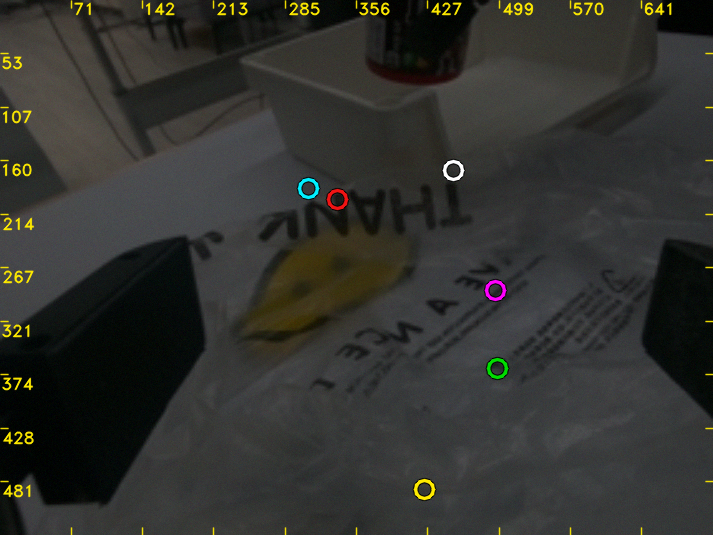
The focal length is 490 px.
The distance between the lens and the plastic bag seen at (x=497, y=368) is 20.9 cm.
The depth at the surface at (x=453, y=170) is 27.7 cm.
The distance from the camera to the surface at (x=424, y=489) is 13.4 cm.
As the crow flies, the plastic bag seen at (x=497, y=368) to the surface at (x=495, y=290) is 5.4 cm.
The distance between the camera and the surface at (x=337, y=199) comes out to 27.2 cm.
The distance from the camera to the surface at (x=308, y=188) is 37.2 cm.
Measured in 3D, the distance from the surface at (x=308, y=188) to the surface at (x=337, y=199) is 10.6 cm.
